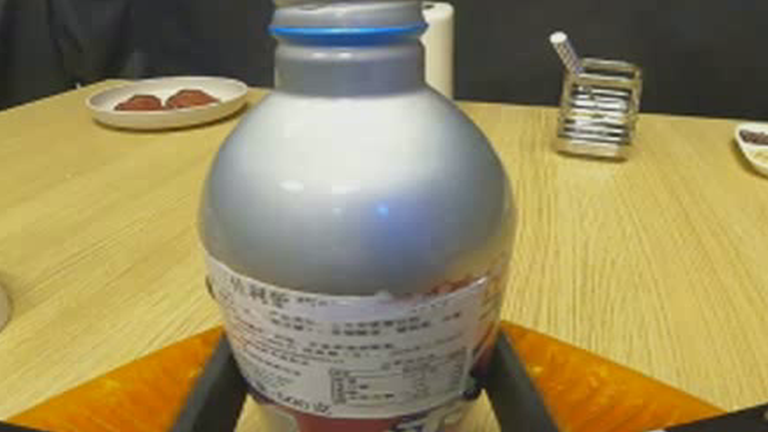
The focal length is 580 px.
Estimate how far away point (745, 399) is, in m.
0.178
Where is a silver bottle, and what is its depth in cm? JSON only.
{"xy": [359, 191], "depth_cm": 9.4}
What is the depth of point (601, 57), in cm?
80.3
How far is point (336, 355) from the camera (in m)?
0.101
